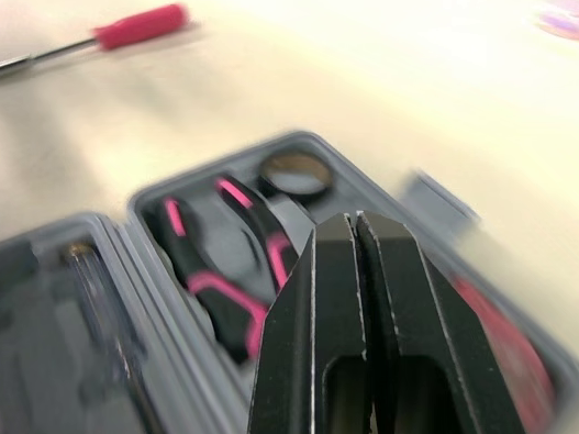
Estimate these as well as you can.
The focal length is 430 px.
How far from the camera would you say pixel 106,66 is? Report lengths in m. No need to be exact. 0.36 m.
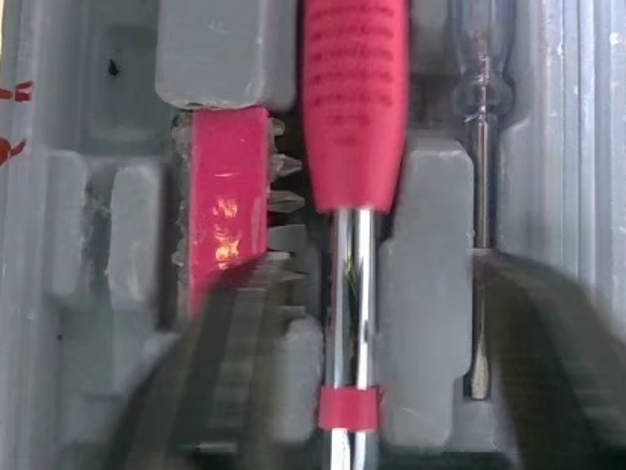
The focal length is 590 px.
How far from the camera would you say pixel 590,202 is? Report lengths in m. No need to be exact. 0.12 m.
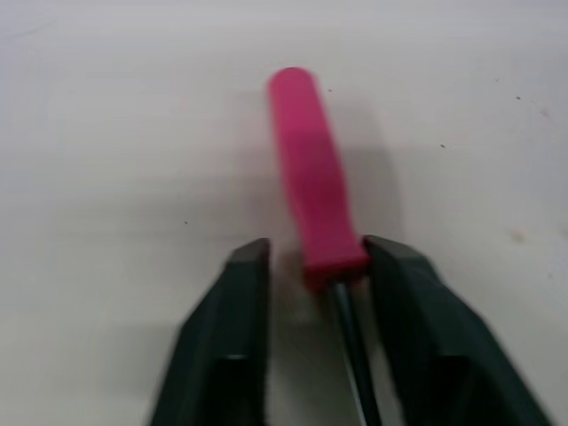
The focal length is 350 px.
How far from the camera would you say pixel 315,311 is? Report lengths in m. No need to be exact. 0.10 m.
